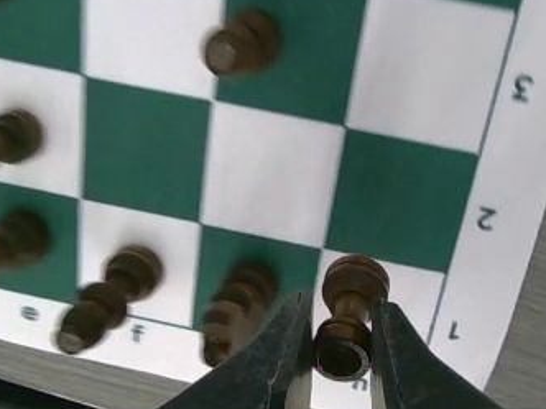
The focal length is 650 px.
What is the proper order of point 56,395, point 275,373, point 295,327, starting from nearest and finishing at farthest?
point 275,373 < point 295,327 < point 56,395

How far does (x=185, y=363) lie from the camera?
213 millimetres

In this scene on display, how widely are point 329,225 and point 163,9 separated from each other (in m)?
0.073

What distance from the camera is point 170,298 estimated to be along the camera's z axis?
0.205m

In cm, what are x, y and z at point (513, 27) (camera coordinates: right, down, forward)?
(6.0, -4.4, 15.7)

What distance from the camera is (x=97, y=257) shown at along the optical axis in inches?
8.10

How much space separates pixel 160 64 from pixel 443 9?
3.01 inches

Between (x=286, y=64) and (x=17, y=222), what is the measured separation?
94 mm

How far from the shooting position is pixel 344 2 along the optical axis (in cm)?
16.4

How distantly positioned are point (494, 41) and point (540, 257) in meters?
0.062

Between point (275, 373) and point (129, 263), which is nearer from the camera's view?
point (275, 373)

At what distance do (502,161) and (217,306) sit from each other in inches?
3.35

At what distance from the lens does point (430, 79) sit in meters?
0.166

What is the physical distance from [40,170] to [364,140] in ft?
0.316

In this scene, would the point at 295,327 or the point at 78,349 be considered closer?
the point at 295,327

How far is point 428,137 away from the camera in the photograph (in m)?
0.171

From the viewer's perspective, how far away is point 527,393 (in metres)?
0.192

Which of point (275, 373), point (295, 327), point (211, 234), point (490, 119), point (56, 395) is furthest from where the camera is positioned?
point (56, 395)

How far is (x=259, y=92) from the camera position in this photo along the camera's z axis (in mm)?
177

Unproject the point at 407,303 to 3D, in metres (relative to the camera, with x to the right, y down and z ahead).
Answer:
(0.040, 0.029, 0.189)

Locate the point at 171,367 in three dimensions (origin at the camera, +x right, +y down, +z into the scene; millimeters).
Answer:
(-33, 54, 214)

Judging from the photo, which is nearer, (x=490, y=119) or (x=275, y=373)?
(x=275, y=373)

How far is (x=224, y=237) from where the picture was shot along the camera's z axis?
0.194 metres
